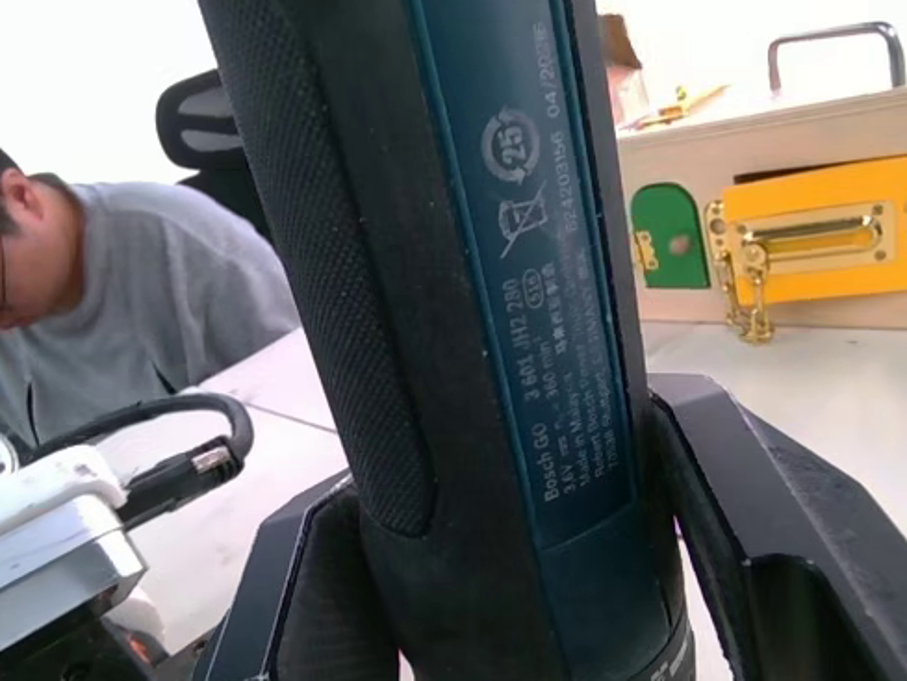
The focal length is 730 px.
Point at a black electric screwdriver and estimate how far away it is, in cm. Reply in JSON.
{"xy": [425, 125], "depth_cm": 5.5}
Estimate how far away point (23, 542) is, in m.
0.14
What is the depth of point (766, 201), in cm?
36.9
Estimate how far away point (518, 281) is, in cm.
6.1
